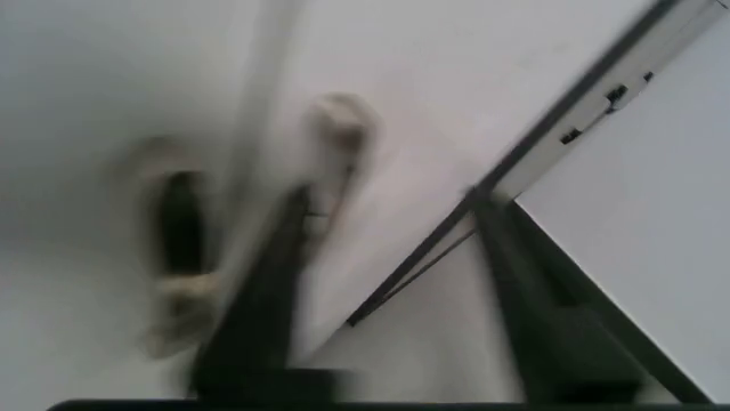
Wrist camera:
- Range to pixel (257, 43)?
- That's 11.8 centimetres.
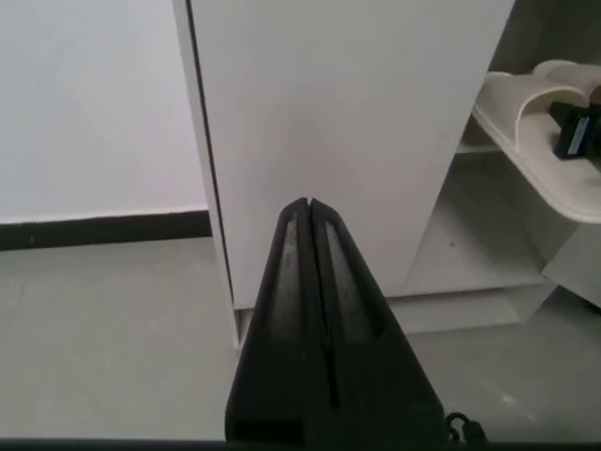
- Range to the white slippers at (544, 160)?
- That's 44.3 centimetres.
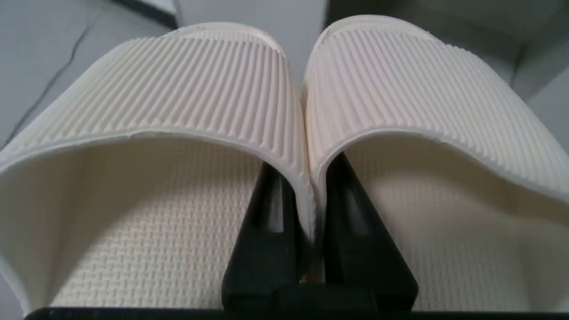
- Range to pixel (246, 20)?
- That's 48.0 centimetres.
